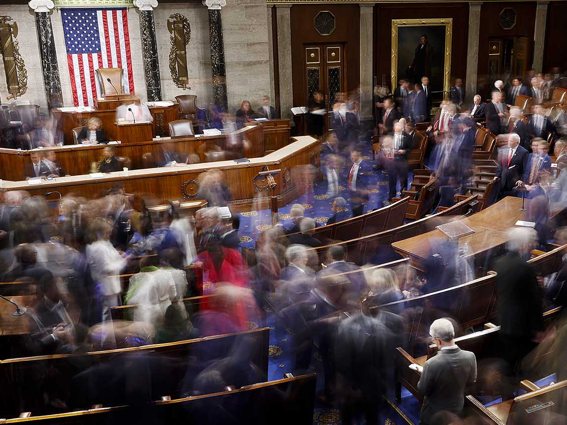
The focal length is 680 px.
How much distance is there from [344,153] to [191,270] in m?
6.33

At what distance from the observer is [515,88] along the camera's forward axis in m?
13.3

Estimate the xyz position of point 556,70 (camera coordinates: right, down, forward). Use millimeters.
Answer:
(6854, -3558, 16665)

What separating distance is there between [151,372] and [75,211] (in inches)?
116

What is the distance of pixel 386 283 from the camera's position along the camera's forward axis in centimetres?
500

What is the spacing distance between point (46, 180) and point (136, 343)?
5.57 m

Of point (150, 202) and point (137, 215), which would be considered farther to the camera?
point (150, 202)

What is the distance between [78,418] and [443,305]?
9.82 ft

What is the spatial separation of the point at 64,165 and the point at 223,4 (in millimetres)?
4977

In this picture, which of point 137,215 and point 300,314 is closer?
point 300,314

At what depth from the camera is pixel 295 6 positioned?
14.5 meters

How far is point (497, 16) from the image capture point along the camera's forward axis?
16.2 m

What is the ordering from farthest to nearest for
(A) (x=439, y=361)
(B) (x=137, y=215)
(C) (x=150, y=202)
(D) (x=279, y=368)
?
(C) (x=150, y=202) → (B) (x=137, y=215) → (D) (x=279, y=368) → (A) (x=439, y=361)

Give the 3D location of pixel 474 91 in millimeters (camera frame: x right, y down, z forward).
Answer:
(4579, -2889, 16046)

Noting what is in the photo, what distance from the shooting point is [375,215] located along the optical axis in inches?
326

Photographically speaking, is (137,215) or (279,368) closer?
(279,368)

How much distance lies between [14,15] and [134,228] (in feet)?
24.3

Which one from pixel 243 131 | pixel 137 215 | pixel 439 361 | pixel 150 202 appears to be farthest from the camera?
pixel 243 131

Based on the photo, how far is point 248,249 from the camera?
6.98 m

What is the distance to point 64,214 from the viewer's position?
7207 mm

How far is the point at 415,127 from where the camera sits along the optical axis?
12403mm

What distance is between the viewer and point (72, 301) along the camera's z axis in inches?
221

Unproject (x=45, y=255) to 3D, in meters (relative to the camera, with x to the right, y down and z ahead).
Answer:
(-1.99, 0.37, 5.93)
